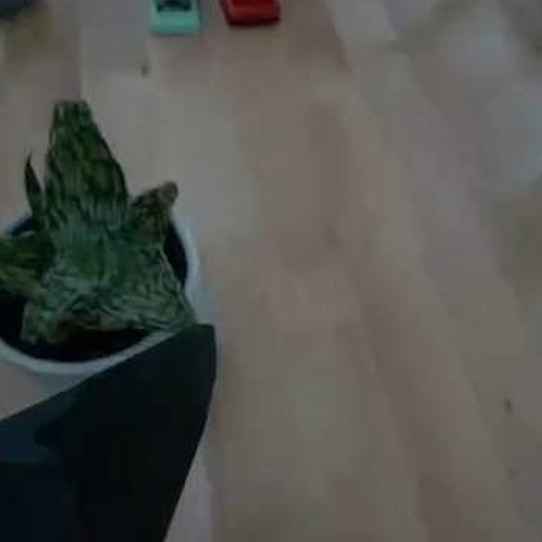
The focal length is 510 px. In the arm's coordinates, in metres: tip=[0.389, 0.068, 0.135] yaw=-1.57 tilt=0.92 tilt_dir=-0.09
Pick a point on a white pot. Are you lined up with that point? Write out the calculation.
White pot: pixel (44, 367)
Going straight down, the gripper lands at: (326, 463)
Offset right in the image ≈ -0.096 m
Offset up in the image ≈ 0.013 m
Image right, in the arm's axes = (cos(yaw), sin(yaw)) = (cos(-1.57), sin(-1.57)) = (0.001, -1.000)
Image up, in the arm's axes = (-sin(yaw), cos(yaw)) = (1.000, 0.001)
Move = offset right × image right + offset up × image up = -0.096 × (0.001, -1.000) + 0.013 × (1.000, 0.001) = (0.013, 0.096) m
New position = tip + move = (0.389, 0.068) + (0.013, 0.096) = (0.402, 0.164) m
Length of the move = √(0.013² + 0.096²) = 0.097 m
Lined up (within 0.02 m)? 0.097 ≥ 0.02, so no
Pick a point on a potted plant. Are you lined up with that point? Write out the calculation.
Potted plant: pixel (86, 270)
Going straight down, the gripper lands at: (326, 463)
Offset right in the image ≈ -0.083 m
Offset up in the image ≈ 0.037 m
Image right, in the arm's axes = (cos(yaw), sin(yaw)) = (cos(-1.57), sin(-1.57)) = (0.001, -1.000)
Image up, in the arm's axes = (-sin(yaw), cos(yaw)) = (1.000, 0.001)
Move = offset right × image right + offset up × image up = -0.083 × (0.001, -1.000) + 0.037 × (1.000, 0.001) = (0.037, 0.083) m
New position = tip + move = (0.389, 0.068) + (0.037, 0.083) = (0.426, 0.151) m
Length of the move = √(0.037² + 0.083²) = 0.091 m
Lined up (within 0.02 m)? 0.091 ≥ 0.02, so no
